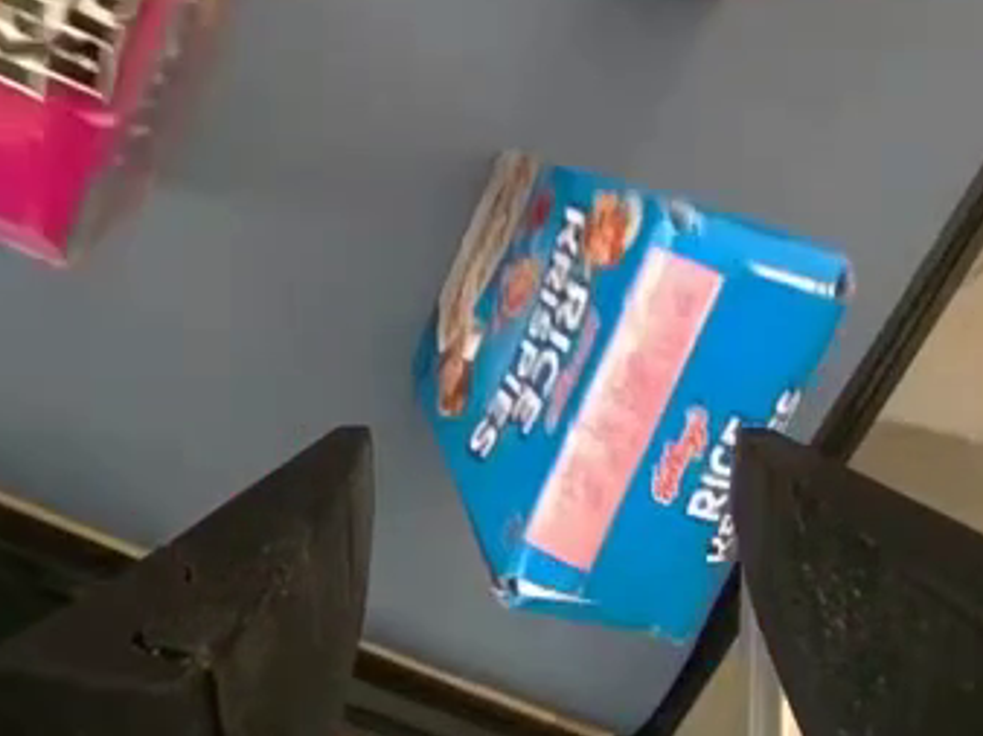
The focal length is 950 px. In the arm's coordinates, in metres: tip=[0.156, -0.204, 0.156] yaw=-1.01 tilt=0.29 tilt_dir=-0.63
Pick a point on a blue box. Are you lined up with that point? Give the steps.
Blue box: at (632, 324)
Going straight down, the gripper lands at: (351, 235)
Gap right in the picture ≈ 0.029 m
Gap up in the picture ≈ 0.004 m
Picture right, in the arm's axes = (cos(yaw), sin(yaw)) = (cos(-1.01), sin(-1.01)) = (0.532, -0.847)
Picture up, in the arm's axes = (-sin(yaw), cos(yaw)) = (0.847, 0.532)
Move = gap right * picture right + gap up * picture up = 0.029 * (0.532, -0.847) + 0.004 * (0.847, 0.532) = (0.019, -0.022) m
Goal = tip + move = (0.156, -0.204) + (0.019, -0.022) = (0.175, -0.226) m
Length of the move = sqrt(0.019^2 + (-0.022)^2) = 0.029 m
Lined up (within 0.02 m)? 0.029 >= 0.02, so no
